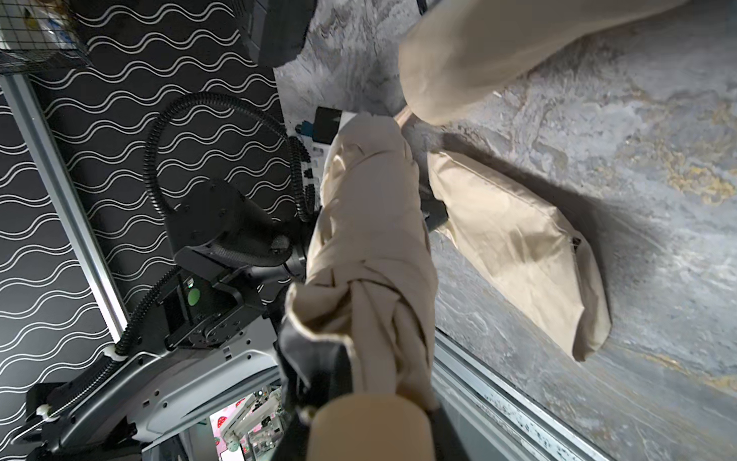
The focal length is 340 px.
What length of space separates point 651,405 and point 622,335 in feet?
0.141

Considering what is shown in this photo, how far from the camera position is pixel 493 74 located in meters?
0.193

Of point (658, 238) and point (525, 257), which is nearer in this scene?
point (658, 238)

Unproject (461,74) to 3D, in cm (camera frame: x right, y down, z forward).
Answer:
(5.7, -8.9, 20.4)

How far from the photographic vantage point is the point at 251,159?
725 millimetres

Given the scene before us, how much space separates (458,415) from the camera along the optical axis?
16.22 inches

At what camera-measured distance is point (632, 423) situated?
0.224 m

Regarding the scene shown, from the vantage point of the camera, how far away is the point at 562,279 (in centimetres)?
21.1

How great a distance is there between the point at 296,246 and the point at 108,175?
1.637 ft

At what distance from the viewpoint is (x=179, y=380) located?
43.4 centimetres

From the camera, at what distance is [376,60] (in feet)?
1.141

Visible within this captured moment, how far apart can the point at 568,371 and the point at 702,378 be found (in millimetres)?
84

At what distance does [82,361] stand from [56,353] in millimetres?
43

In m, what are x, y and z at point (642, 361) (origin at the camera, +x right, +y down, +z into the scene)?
(0.167, 0.074, 0.206)

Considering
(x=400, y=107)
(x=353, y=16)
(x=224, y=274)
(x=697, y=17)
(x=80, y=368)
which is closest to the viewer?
(x=697, y=17)

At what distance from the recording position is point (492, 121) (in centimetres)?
24.8

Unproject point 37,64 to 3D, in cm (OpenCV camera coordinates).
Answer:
(-45.3, -21.3, 46.1)

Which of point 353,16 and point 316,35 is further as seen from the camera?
point 316,35

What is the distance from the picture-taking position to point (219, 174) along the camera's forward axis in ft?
2.296

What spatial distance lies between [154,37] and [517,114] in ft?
2.161

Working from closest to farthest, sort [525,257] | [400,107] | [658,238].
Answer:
1. [658,238]
2. [525,257]
3. [400,107]

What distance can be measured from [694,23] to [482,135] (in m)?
0.129

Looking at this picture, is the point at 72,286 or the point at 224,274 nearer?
the point at 224,274
